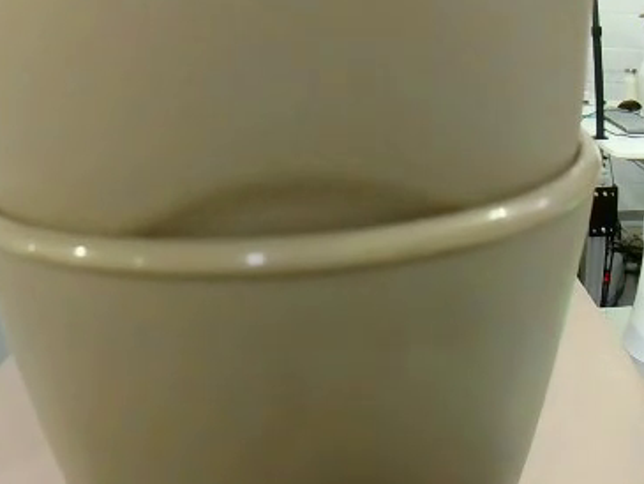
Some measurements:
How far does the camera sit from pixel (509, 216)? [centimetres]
Roughly 5.8 centimeters.
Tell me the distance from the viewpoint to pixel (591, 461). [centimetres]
Roughly 40.3 centimeters.
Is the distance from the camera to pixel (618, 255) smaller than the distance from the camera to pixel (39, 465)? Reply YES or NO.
NO.
